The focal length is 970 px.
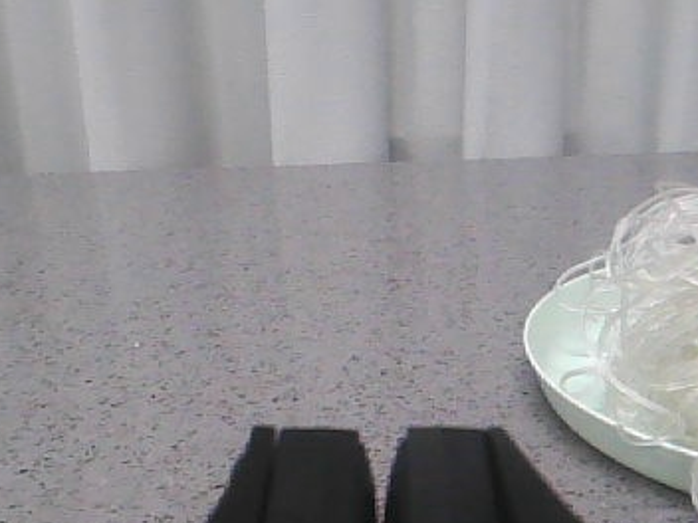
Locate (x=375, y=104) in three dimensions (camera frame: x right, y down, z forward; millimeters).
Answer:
(20, -117, 722)

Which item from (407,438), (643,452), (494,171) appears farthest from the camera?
(494,171)

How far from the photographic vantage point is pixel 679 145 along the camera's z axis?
0.700m

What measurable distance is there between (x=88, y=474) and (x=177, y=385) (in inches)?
2.61

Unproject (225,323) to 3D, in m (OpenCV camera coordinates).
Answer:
(-0.055, 0.028, 0.436)

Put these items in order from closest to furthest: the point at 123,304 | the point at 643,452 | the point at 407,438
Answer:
1. the point at 407,438
2. the point at 643,452
3. the point at 123,304

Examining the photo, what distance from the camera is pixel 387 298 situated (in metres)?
0.453

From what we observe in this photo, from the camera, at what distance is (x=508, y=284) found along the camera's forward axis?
18.24 inches

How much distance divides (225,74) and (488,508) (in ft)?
2.165

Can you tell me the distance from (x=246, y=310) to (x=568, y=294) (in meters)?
0.148

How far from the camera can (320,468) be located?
0.344 ft

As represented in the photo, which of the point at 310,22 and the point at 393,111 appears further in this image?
the point at 393,111

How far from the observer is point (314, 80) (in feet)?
2.303

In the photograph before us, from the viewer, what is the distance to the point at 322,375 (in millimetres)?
379

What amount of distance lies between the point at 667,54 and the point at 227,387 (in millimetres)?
454

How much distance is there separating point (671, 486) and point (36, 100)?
59.6cm

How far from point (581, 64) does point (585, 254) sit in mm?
268

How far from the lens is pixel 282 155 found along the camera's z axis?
71.9 centimetres

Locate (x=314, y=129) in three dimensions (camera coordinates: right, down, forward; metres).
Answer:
(-0.025, -0.097, 0.715)

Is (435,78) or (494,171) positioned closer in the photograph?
(494,171)

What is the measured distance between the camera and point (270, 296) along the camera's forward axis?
1.525ft

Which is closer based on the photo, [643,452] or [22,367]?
[643,452]

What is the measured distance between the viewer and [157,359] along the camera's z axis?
403mm
